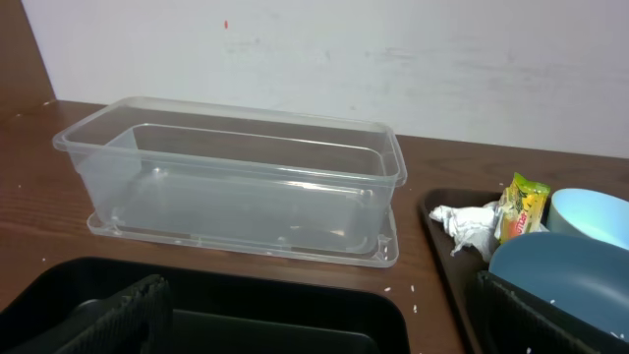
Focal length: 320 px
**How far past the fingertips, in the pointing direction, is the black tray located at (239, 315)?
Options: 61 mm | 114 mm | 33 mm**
114 mm

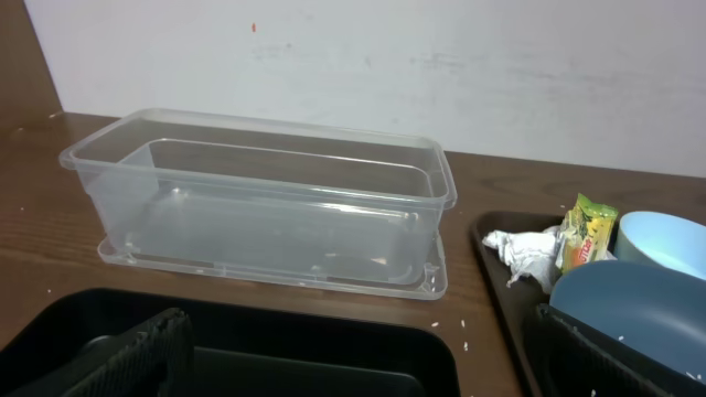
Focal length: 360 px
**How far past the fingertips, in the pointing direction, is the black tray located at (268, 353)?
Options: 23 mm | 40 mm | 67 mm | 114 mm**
114 mm

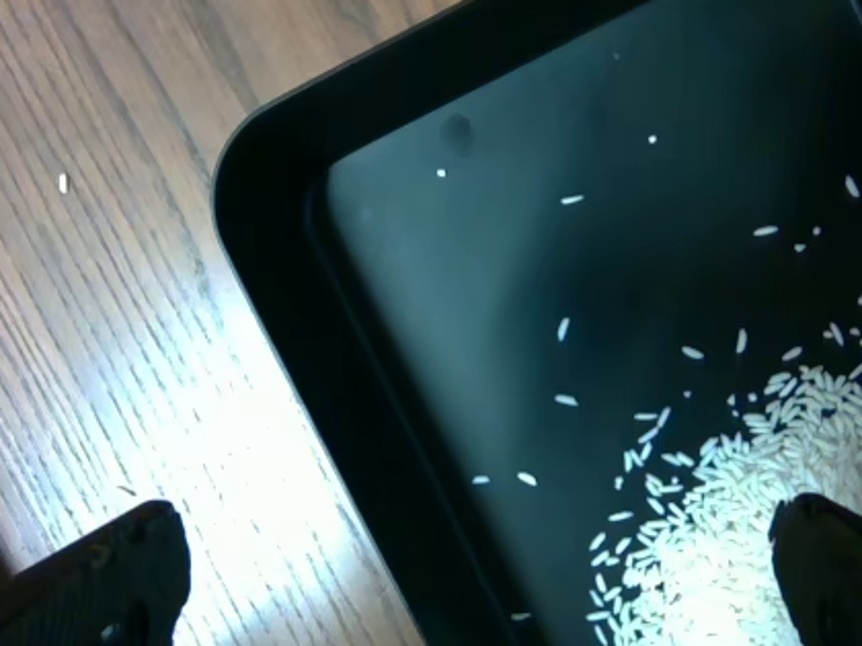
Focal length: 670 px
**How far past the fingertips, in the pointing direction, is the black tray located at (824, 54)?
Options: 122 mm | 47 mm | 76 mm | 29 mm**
122 mm

